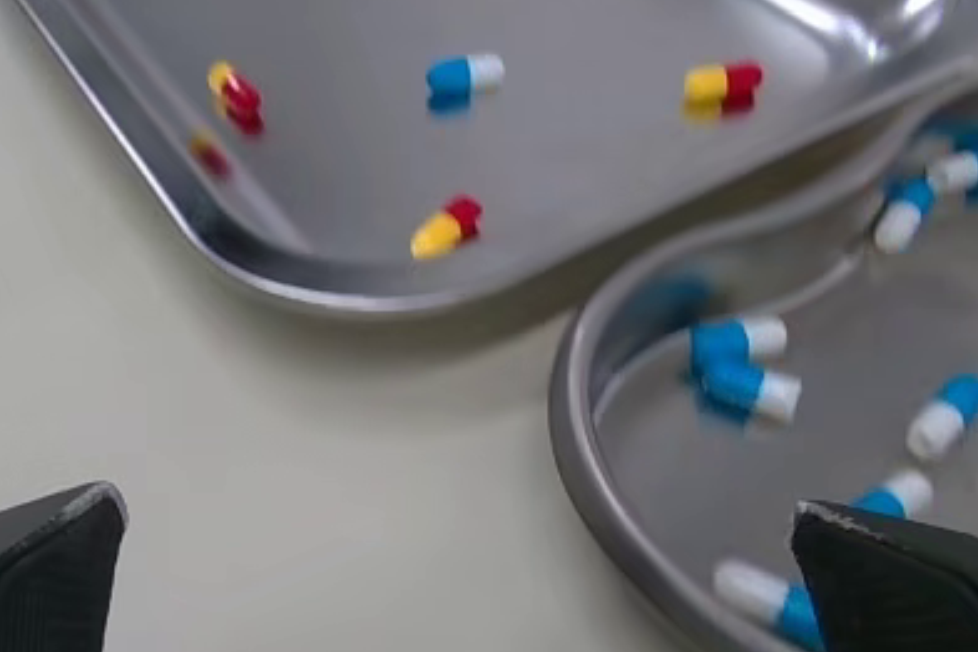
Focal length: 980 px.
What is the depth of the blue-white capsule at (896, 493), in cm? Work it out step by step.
Actual size ~ 1.2 cm
Endpoints: (864, 493), (931, 493)
Apparent size = 931 - 864 = 67 px
Distance from the camera = focal length * actual size / apparent size = 980 * 1.2 / 67 = 17.6 cm
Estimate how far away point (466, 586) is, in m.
0.169
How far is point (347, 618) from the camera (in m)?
0.167
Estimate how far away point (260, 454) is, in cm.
18.9
